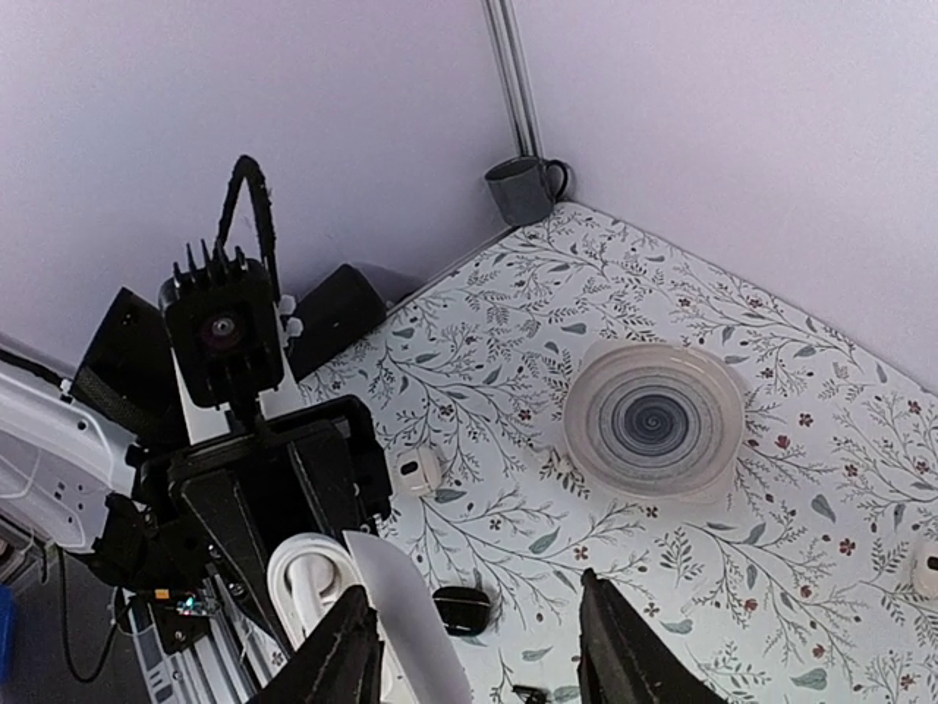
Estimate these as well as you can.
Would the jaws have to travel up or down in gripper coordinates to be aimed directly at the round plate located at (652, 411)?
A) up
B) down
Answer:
B) down
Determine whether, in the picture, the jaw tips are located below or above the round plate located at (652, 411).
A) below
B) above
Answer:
A) below
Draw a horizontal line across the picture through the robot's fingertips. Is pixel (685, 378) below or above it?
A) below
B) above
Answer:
B) above
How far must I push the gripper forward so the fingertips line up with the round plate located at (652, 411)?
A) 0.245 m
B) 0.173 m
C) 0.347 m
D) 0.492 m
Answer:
C) 0.347 m
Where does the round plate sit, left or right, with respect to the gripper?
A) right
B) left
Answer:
A) right
